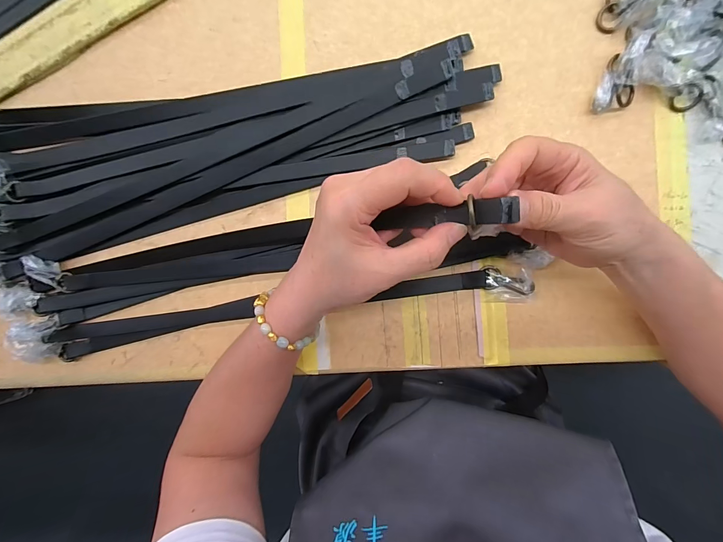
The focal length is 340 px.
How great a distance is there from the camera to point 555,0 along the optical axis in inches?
11.74

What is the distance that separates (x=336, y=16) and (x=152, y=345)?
0.382 meters

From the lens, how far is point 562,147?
8.29 inches

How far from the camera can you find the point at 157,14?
340 millimetres

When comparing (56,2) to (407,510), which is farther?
(56,2)

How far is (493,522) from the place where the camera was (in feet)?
0.770

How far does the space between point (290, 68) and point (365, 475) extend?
0.375 metres

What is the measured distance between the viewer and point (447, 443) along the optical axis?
0.292 m

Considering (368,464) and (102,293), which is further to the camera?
(102,293)

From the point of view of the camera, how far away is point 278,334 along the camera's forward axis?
0.832ft

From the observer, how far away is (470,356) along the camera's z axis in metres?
0.320

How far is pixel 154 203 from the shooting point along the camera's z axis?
340 mm

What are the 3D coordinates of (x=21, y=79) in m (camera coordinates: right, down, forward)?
(-0.352, -0.198, 0.352)

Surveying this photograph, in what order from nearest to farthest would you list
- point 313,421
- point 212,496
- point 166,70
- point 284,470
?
point 212,496 < point 166,70 < point 313,421 < point 284,470

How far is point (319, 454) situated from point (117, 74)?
0.510 metres

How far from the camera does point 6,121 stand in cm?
36.0

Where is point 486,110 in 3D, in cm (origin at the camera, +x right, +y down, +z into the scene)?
(11.6, -14.8, 31.0)

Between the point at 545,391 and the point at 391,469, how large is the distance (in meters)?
0.310

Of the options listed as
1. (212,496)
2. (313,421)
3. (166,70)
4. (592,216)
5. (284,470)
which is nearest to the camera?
(592,216)

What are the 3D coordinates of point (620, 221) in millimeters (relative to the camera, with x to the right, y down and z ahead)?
(162, -31, 208)

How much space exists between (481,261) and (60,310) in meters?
0.434

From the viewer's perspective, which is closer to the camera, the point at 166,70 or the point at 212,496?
the point at 212,496

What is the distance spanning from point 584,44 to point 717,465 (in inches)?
16.29
